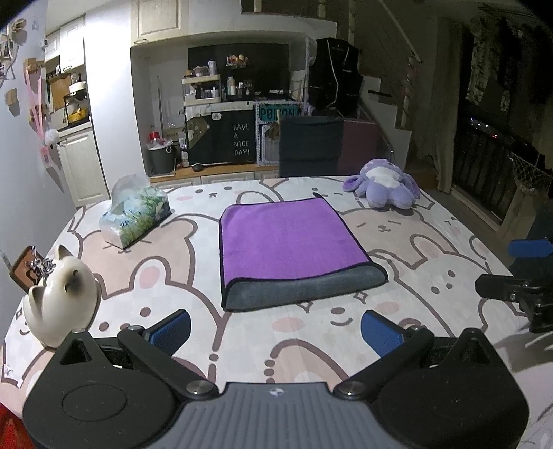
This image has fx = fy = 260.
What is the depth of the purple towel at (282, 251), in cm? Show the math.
Physical span ~ 29.8 cm
Endpoints: (219, 261), (359, 241)
Apparent span = sqrt((359 - 219)**2 + (261 - 241)**2) = 141 px
Distance = focal length * physical span / apparent span = 260 * 29.8 / 141 = 55.0 cm
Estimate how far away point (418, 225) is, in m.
0.614
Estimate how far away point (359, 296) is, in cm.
42.8
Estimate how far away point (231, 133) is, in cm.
206.0
